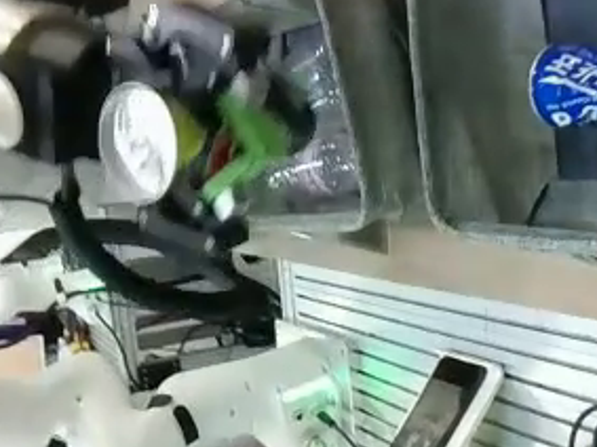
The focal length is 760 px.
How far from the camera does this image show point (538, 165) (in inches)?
19.28

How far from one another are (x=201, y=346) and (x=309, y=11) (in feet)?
6.557

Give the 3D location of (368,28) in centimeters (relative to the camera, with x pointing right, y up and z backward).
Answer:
(5.1, 14.6, -55.3)

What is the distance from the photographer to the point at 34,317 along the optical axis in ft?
8.689

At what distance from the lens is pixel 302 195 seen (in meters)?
0.797

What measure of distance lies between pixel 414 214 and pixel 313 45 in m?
0.251

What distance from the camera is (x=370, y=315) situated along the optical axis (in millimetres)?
997

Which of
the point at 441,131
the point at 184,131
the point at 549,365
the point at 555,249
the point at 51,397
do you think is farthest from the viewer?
the point at 51,397

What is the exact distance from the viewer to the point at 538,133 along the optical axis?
19.24 inches

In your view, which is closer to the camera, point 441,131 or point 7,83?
point 7,83

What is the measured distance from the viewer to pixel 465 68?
49.4 cm

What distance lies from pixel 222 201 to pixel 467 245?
0.292m

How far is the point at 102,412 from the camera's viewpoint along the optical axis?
93.8cm

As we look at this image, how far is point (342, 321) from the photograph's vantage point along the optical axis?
1.061 m

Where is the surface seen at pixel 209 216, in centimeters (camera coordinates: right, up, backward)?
(-4.2, 0.4, -35.9)

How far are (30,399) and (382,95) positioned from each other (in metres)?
0.604

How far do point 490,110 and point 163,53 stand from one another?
0.792 ft

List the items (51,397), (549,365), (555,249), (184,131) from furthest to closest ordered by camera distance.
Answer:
(51,397), (549,365), (555,249), (184,131)

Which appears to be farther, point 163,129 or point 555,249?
point 555,249

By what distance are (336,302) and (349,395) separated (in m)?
0.136

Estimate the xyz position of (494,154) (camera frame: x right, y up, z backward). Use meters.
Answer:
(0.132, 0.047, -0.499)

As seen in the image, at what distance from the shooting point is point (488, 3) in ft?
1.628

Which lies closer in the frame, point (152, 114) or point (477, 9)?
point (152, 114)
